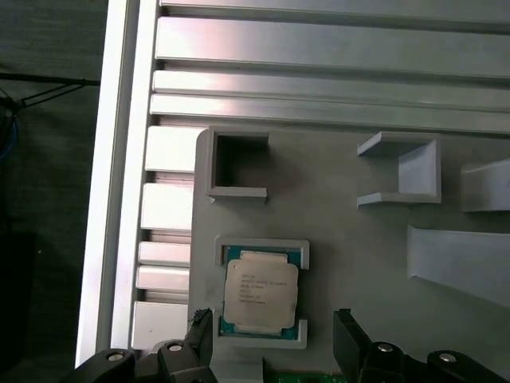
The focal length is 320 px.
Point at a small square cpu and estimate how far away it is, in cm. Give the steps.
Location: (257, 317)
Edges: (260, 346), (262, 239)
Span in the image = √((262 - 260)² + (346 - 239)²) = 107 px
Real span ≈ 6.4 cm
Distance from the camera = focal length × real span / span in the image = 320 × 6.4 / 107 = 19.1 cm
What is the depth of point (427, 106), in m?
0.218
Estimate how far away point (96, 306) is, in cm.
21.1
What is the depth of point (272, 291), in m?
0.188
